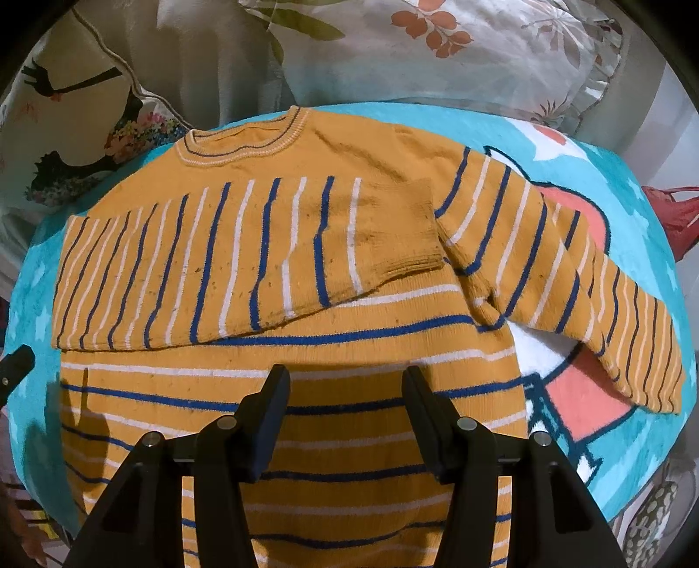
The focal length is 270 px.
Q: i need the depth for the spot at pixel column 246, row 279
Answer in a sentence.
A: The spot at pixel column 246, row 279 sits 15.6 cm from the camera.
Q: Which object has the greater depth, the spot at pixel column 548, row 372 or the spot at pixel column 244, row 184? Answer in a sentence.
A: Between the spot at pixel column 548, row 372 and the spot at pixel column 244, row 184, the more distant from the lens is the spot at pixel column 244, row 184.
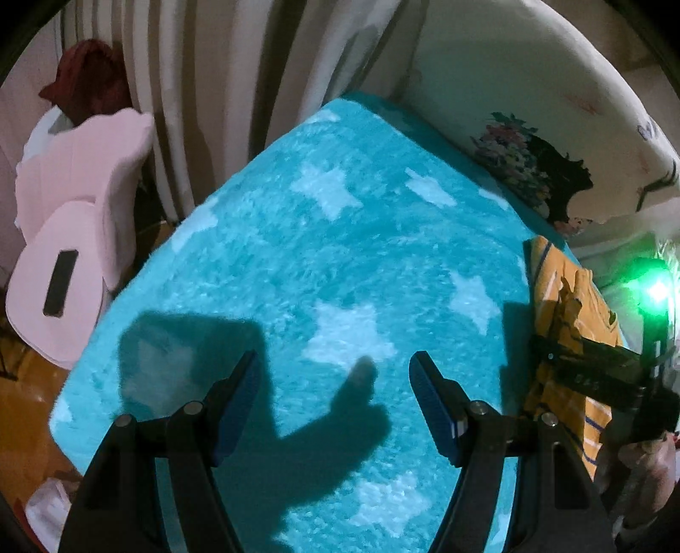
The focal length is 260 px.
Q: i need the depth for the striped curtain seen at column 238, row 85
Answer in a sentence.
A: The striped curtain seen at column 238, row 85 sits 27.9 cm from the camera.
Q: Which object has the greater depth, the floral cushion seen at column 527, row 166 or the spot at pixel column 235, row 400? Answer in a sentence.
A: Between the floral cushion seen at column 527, row 166 and the spot at pixel column 235, row 400, the more distant from the lens is the floral cushion seen at column 527, row 166.
